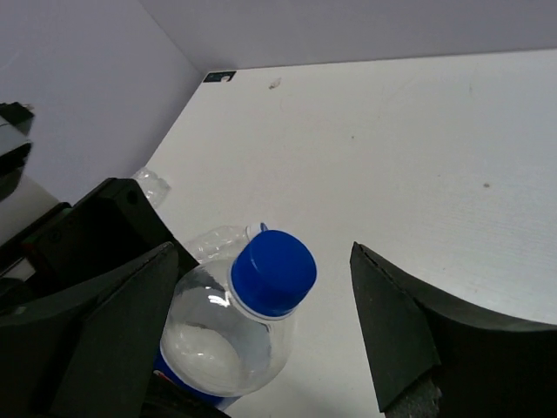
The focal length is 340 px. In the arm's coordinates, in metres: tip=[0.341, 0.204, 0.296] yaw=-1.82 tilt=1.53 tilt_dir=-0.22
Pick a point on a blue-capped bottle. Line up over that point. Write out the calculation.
Blue-capped bottle: pixel (229, 328)
Where the gripper would land: (402, 372)
Offset right in the image ≈ -0.017 m
Offset up in the image ≈ -0.030 m (as if seen from straight overhead; perspective puts the point's pixel above the landing spot)
Image right, in the arm's axes = (cos(yaw), sin(yaw)) = (cos(-1.82), sin(-1.82)) = (-0.247, -0.969)
Image up, in the arm's axes = (-sin(yaw), cos(yaw)) = (0.969, -0.247)
Move = offset right × image right + offset up × image up = -0.017 × (-0.247, -0.969) + (-0.030) × (0.969, -0.247) = (-0.025, 0.024) m
New position = tip + move = (0.341, 0.204) + (-0.025, 0.024) = (0.316, 0.228) m
Distance to move = √((-0.025)² + 0.024²) = 0.035 m
Already lined up (within 0.02 m)? 0.035 ≥ 0.02, so no
